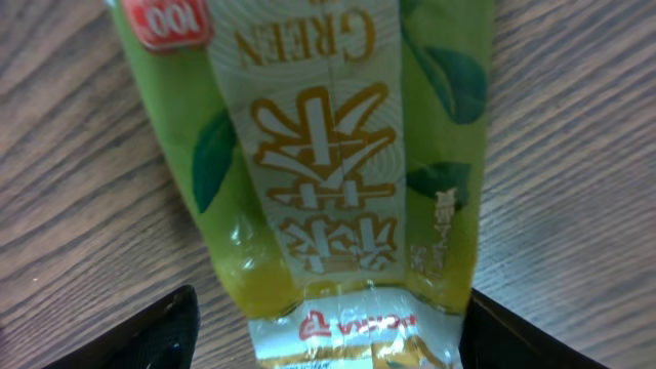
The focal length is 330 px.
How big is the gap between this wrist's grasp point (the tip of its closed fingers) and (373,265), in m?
0.025

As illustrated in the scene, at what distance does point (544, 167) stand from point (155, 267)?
130 millimetres

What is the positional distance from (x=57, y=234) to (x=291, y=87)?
0.105 m

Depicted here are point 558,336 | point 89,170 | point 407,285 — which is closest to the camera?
point 407,285

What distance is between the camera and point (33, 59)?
8.8cm

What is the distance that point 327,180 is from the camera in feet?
0.227

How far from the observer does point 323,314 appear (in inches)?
3.28

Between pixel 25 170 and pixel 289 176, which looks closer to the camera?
pixel 289 176

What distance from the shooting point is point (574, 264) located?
0.110 metres

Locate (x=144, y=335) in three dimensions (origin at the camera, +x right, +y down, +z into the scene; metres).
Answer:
(-0.037, 0.032, 0.068)

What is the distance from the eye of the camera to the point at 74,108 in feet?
0.305

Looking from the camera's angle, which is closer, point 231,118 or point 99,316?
point 231,118

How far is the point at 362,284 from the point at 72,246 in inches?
3.99

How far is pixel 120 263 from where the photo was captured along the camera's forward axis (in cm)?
11.6

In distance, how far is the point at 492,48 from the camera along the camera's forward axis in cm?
8.3

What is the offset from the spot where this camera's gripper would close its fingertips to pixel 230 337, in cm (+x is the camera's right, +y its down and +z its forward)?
(-3.7, 2.6, 3.5)

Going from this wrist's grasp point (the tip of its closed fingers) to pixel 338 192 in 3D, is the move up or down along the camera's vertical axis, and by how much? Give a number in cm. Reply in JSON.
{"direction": "up", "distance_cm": 3.3}

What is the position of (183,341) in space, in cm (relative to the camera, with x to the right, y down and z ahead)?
(-3.7, 4.1, 8.6)

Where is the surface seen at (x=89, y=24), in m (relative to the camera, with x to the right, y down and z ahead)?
(-0.060, -0.040, 0.084)

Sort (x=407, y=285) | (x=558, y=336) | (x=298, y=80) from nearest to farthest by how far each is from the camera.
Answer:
(x=298, y=80) < (x=407, y=285) < (x=558, y=336)

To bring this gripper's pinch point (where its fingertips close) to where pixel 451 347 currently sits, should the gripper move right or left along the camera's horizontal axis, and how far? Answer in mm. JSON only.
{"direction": "right", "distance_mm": 33}

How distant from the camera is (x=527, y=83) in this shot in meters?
0.086

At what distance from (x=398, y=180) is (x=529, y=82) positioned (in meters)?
0.049

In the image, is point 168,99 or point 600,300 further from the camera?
point 600,300

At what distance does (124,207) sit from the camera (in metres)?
0.106

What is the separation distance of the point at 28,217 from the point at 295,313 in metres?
0.097

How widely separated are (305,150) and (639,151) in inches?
3.80
